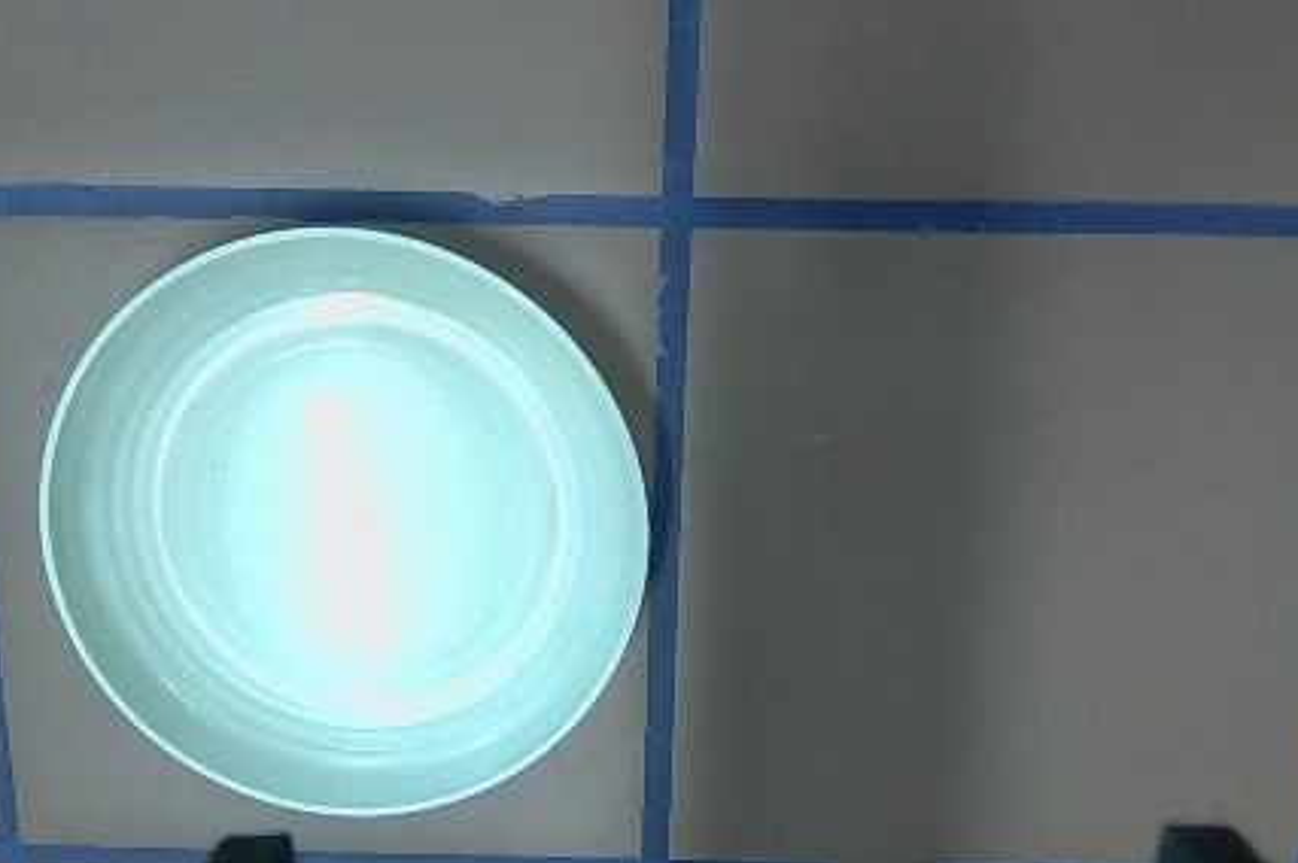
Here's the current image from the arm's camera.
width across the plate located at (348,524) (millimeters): 196
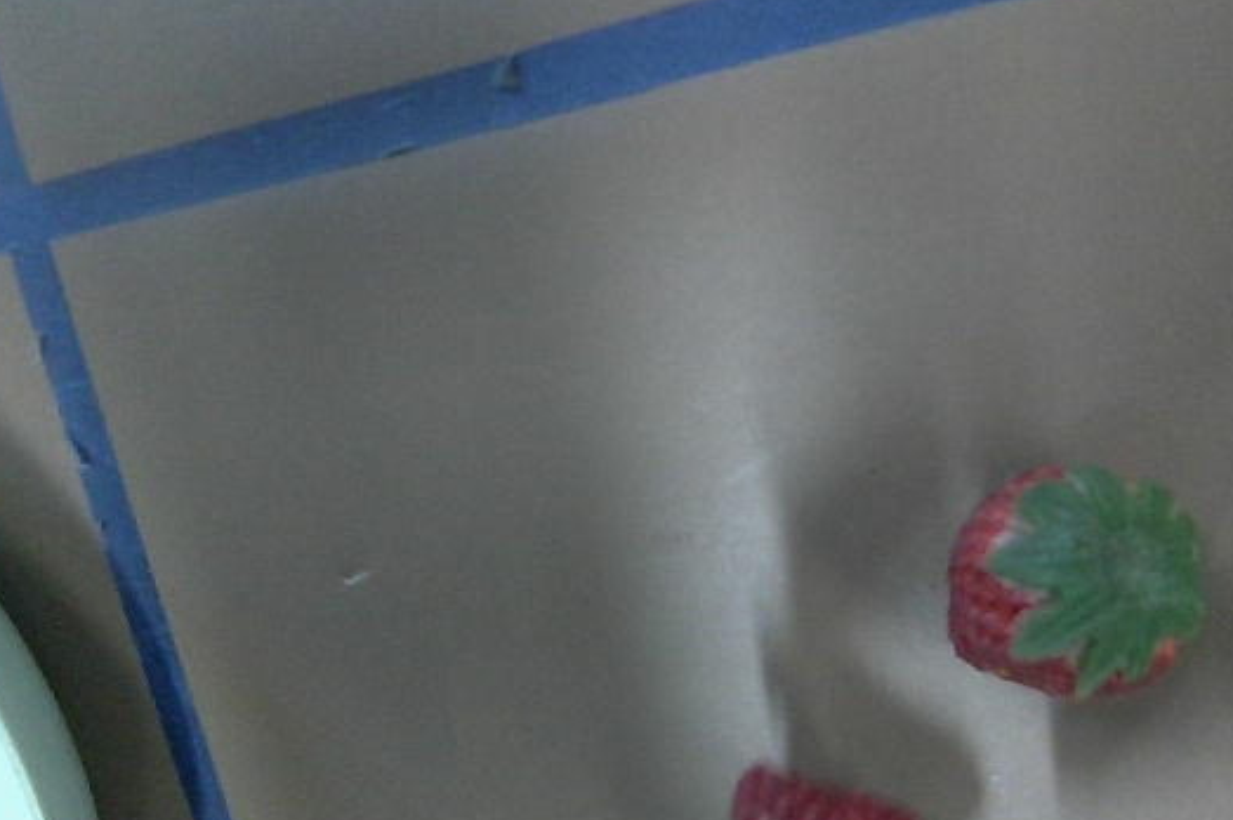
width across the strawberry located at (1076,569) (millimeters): 30
